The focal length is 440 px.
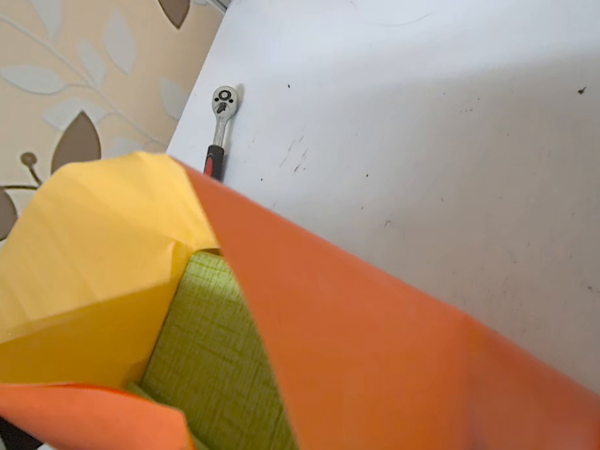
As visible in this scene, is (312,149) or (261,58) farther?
(261,58)

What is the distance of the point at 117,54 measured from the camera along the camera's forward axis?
26.39 inches

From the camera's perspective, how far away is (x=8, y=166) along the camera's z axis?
60.2 centimetres

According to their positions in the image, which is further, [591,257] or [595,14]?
[595,14]

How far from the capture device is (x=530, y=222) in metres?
0.221

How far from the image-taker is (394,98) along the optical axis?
33.6cm

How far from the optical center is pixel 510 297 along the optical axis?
0.214 meters

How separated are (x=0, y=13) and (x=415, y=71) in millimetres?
543

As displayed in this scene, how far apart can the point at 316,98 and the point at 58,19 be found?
422mm

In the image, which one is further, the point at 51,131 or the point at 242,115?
the point at 51,131

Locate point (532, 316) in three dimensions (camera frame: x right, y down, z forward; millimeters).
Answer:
(115, 42, 203)

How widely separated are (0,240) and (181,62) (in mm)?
355

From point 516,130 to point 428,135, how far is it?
0.061 meters

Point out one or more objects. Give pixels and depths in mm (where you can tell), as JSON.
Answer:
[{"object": "box", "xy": [232, 367]}, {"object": "ratchet wrench", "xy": [222, 124], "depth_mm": 514}, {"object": "paper", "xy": [373, 359]}]

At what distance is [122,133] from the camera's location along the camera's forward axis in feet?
2.245

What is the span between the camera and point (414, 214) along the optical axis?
279 millimetres

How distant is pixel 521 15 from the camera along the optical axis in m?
0.275

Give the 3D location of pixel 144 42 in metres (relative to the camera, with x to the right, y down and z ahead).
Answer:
(-0.231, -0.259, 0.691)
